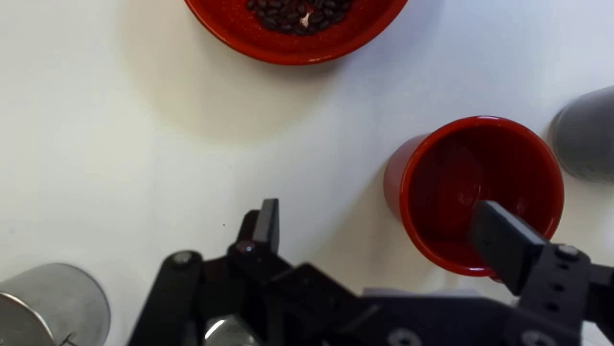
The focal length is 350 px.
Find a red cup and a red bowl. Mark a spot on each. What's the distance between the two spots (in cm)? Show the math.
Red cup: at (482, 160), depth ≈ 26.4 cm
Red bowl: at (224, 16), depth ≈ 24.5 cm
Gap across the image ≈ 21.3 cm
Depth gap = 26.4 − 24.5 = 1.9 cm
Straight-line distance = √(gap across the image² + depth gap²) = √(21.3² + 1.9²) = 21.4 cm
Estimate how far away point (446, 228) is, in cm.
27.8
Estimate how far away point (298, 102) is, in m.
0.280
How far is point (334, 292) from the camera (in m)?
0.090
